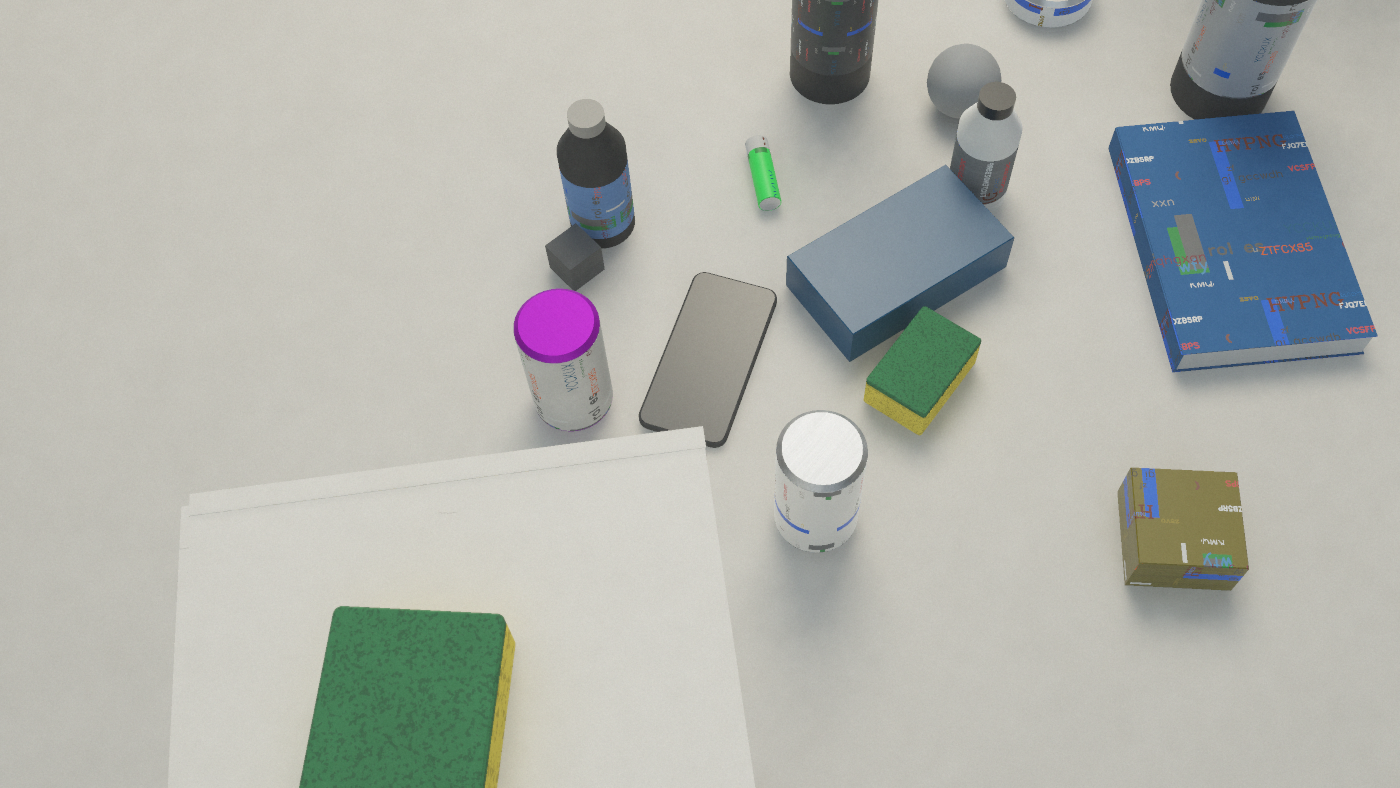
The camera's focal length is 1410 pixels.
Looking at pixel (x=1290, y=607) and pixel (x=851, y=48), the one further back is pixel (x=851, y=48).
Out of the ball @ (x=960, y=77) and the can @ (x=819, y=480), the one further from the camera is the ball.
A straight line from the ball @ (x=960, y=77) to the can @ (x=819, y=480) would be forty-five centimetres long.
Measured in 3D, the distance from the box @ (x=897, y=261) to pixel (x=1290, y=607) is forty-one centimetres.
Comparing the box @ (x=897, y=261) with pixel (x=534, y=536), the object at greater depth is the box @ (x=897, y=261).
